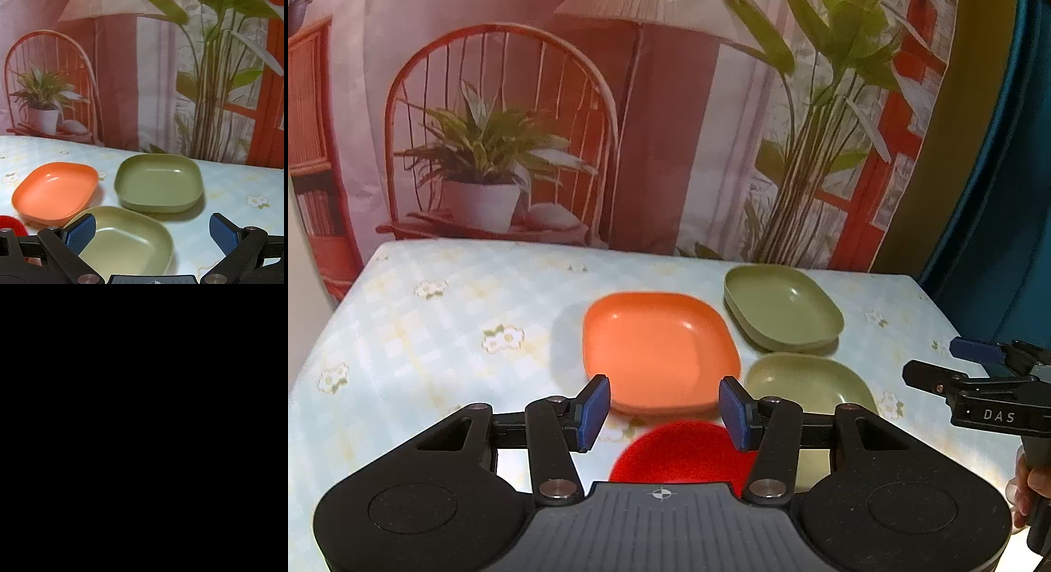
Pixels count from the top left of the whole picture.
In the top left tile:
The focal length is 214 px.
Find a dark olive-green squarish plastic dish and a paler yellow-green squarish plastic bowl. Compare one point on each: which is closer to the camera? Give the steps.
Dark olive-green squarish plastic dish: at (159, 184), depth ≈ 39.4 cm
Paler yellow-green squarish plastic bowl: at (131, 243), depth ≈ 28.1 cm
Comparison: 28.1 < 39.4
Closer: paler yellow-green squarish plastic bowl
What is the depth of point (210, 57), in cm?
41.7
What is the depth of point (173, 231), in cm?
30.8
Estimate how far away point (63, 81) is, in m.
0.548
